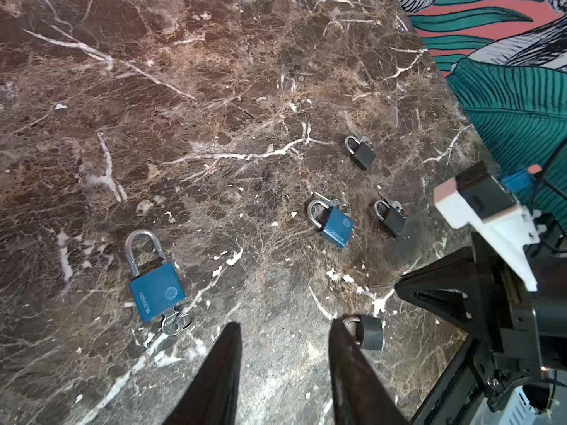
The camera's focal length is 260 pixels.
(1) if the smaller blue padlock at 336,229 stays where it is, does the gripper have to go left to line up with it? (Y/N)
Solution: N.
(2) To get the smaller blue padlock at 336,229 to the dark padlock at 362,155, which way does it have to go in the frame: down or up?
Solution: Up.
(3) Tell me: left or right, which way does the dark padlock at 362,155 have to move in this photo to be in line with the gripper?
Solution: Left.
